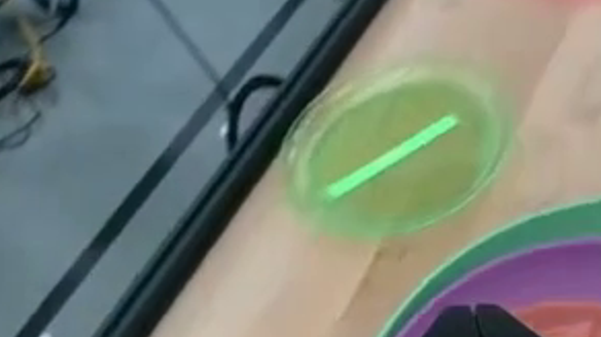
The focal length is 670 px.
> Taking depth into account, what's the distance between the surface at 579,245 and the surface at 482,27? Measure in m. Use a full sentence.
From the surface at 579,245 to the surface at 482,27 it is 0.261 metres.
> farther from camera: the surface at 285,200 or the surface at 25,83? Use a full sentence.
Seen from the camera, of the surface at 285,200 and the surface at 25,83 the further one is the surface at 25,83.
> What's the distance to the surface at 213,140 from the camera position? Measure in m. Use a full sentence.
By my estimate, the surface at 213,140 is 2.110 metres from the camera.
> I'm trying to figure out if the surface at 579,245 or the surface at 87,196 is closer to the camera. Which? Use a full sentence.
Between the surface at 579,245 and the surface at 87,196, the one that comes first in depth is the surface at 579,245.
